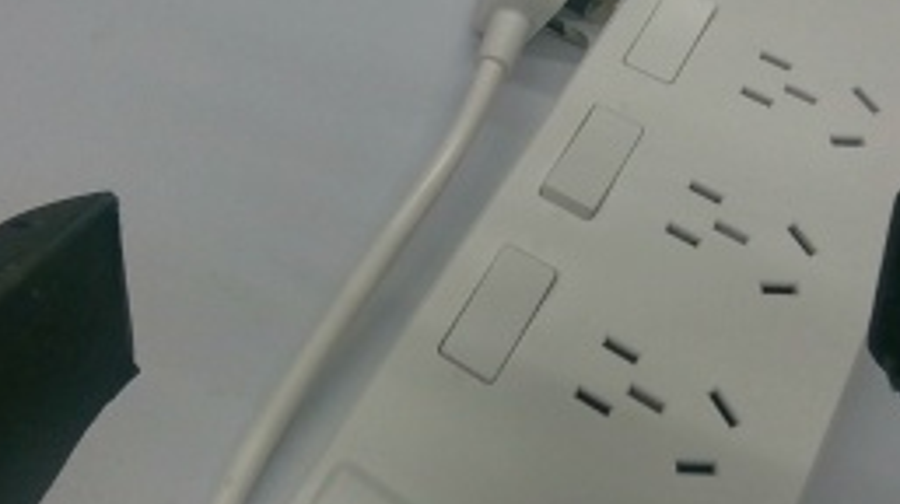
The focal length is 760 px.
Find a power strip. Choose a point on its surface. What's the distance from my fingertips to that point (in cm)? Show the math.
Where the fingertips would meet: pixel (486, 211), depth ≈ 11.2 cm
Power strip: pixel (579, 439), depth ≈ 15.5 cm
Forward = object depth − fingertip depth = 15.5 − 11.2 = 4.3 cm
Right of the fingertips ≈ 2.2 cm
Down from the fingertips ≈ 4.9 cm
Distance = √(forward² + right² + down²) = √(4.3² + 2.2² + 4.9²) = 6.9 cm
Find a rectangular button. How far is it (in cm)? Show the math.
Location: (513, 288)
Opposite edges: (466, 366), (530, 258)
Apparent size = √((530 − 466)² + (366 − 258)²) = 126 px
Real size ≈ 2.8 cm
Depth = focal length × real size / apparent size = 760 × 2.8 / 126 = 16.9 cm
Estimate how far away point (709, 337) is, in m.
0.163
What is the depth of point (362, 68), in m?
0.230
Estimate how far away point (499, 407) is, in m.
0.158
